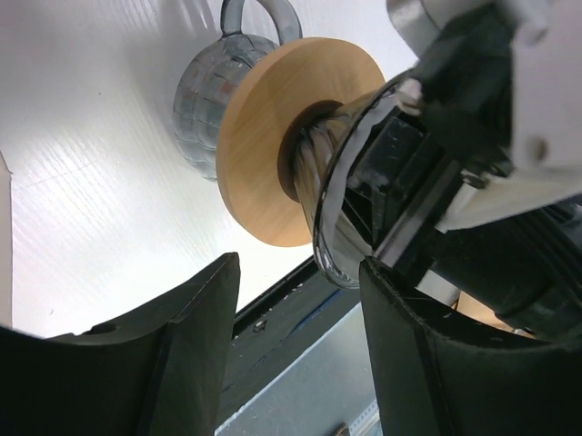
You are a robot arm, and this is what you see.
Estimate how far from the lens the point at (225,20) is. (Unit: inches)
9.5 inches
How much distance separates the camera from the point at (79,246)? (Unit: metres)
0.243 metres
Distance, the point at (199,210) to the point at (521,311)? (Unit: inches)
9.3 inches
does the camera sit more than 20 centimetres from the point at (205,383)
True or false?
False
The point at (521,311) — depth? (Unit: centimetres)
11.9 centimetres
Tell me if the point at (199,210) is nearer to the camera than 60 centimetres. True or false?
True
